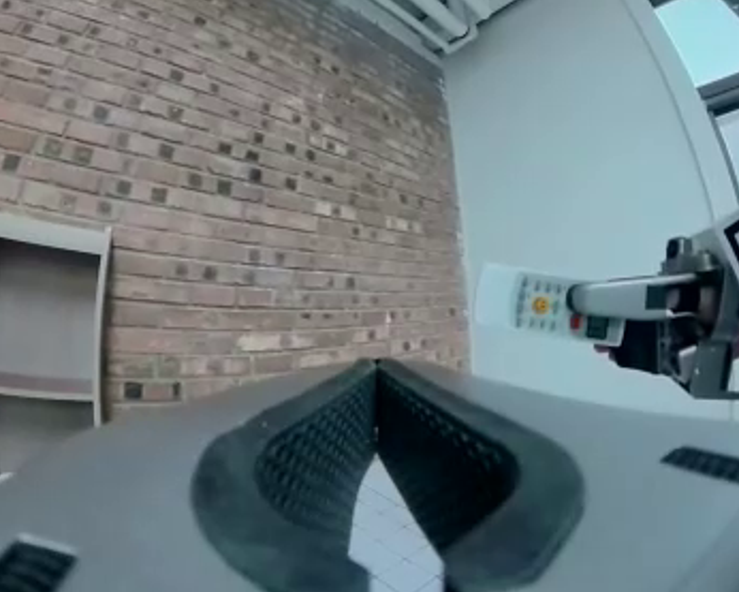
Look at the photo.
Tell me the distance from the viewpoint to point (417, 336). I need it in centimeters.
131.0 centimeters
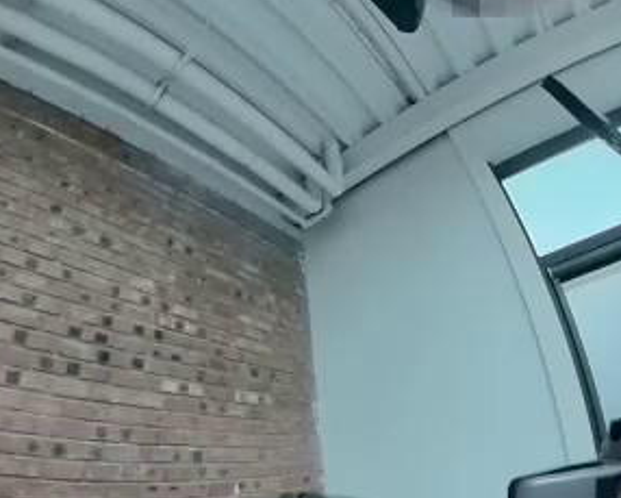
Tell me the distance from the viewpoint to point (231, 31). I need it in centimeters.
147.0 centimeters
